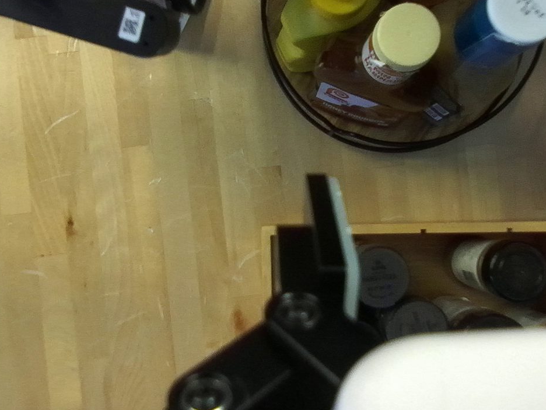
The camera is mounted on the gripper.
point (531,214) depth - 0.560 meters
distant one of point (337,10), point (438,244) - Point (438,244)
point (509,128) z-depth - 0.559 meters
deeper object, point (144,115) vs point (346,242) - Point (144,115)
